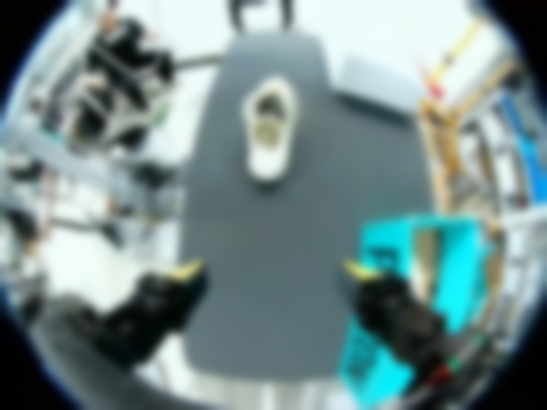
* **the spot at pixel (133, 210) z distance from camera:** 800 mm
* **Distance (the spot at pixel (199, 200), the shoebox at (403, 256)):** 393 mm
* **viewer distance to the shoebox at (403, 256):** 212 mm
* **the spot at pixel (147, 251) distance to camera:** 851 mm
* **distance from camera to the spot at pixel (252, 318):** 317 mm
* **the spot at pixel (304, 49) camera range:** 476 mm
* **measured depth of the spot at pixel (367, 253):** 322 mm
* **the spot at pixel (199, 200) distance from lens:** 362 mm
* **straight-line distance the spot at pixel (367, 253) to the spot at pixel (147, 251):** 1095 mm
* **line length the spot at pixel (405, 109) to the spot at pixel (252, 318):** 746 mm
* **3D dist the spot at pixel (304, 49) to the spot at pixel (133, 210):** 1134 mm
